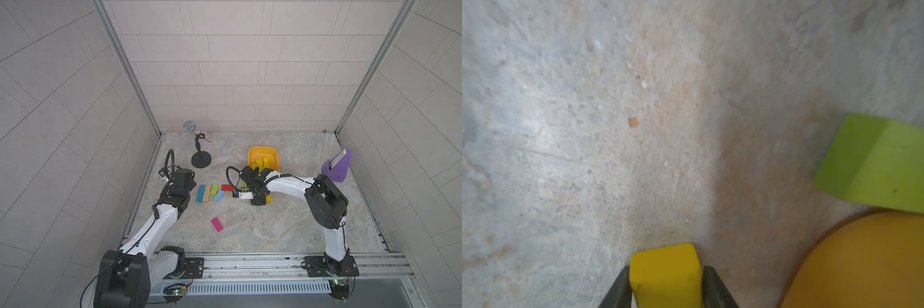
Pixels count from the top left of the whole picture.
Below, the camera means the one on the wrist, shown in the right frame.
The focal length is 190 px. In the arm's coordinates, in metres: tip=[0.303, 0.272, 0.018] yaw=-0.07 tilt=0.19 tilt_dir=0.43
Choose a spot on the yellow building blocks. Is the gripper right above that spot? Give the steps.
Yellow building blocks: at (665, 287)
Where the gripper would land: (668, 275)
Gap right in the image ≈ -0.004 m
Gap up in the image ≈ 0.009 m (as if seen from straight overhead; perspective puts the point's pixel below the landing spot)
Image right, in the arm's axes = (cos(yaw), sin(yaw)) = (cos(-0.07), sin(-0.07)) = (0.998, -0.070)
Image up, in the arm's axes = (-sin(yaw), cos(yaw)) = (0.070, 0.998)
Move = gap right × image right + gap up × image up = -0.004 × (0.998, -0.070) + 0.009 × (0.070, 0.998) = (-0.003, 0.009) m
New position = tip + move = (0.303, 0.272) + (-0.003, 0.009) = (0.300, 0.281) m
Distance to move = √((-0.003)² + 0.009²) = 0.009 m
Lined up (within 0.02 m)? 0.009 < 0.02, so yes
